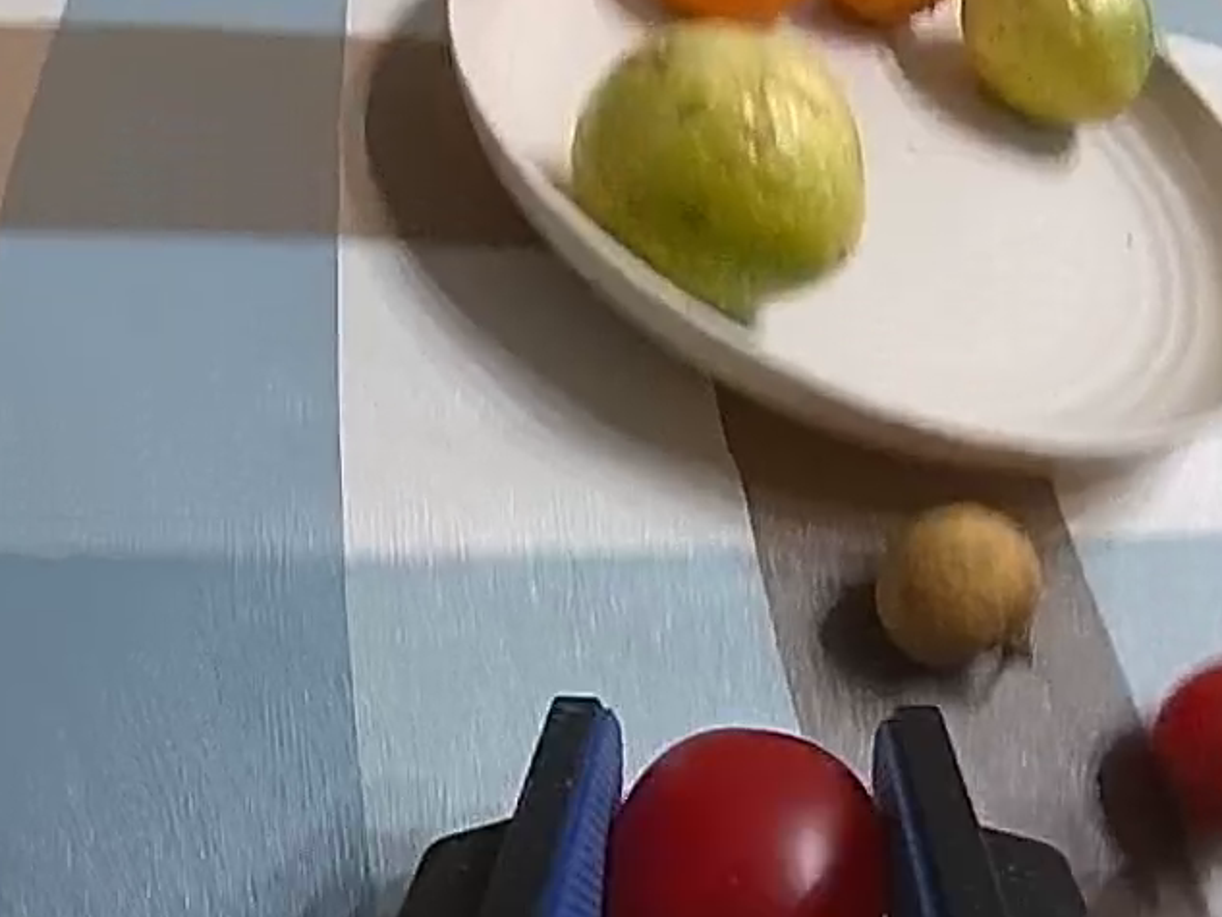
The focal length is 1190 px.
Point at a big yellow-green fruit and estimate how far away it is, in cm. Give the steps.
Location: (717, 166)
Opposite edges: (618, 66), (847, 259)
Apparent size = √((847 - 618)² + (259 - 66)²) = 299 px
Physical size ≈ 4.9 cm
Depth = focal length × physical size / apparent size = 1190 × 4.9 / 299 = 19.5 cm
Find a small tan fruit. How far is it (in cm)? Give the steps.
Location: (958, 585)
Opposite edges: (874, 619), (1037, 556)
Apparent size = √((1037 - 874)² + (619 - 556)²) = 175 px
Physical size ≈ 2.7 cm
Depth = focal length × physical size / apparent size = 1190 × 2.7 / 175 = 18.4 cm
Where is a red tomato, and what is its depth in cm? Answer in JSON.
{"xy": [746, 885], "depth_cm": 10.4}
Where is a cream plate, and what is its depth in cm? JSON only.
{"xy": [1166, 363], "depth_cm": 24.9}
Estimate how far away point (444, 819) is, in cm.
14.9
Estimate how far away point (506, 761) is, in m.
0.157
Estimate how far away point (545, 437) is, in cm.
19.1
